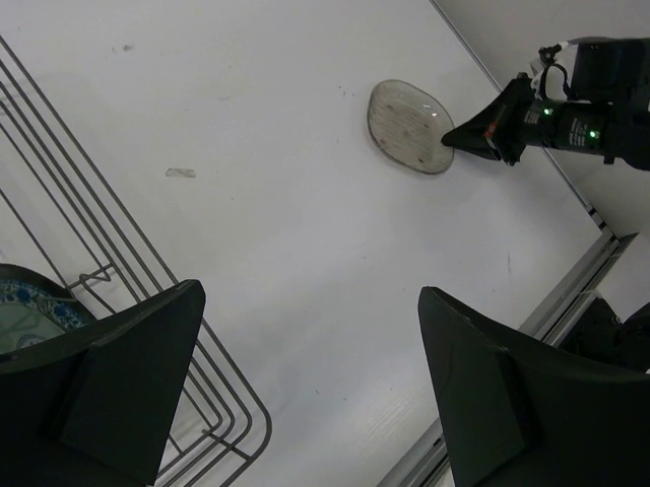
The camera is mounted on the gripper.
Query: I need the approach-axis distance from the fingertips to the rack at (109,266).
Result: Around 14.0cm forward.
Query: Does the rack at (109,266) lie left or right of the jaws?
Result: Looks like left.
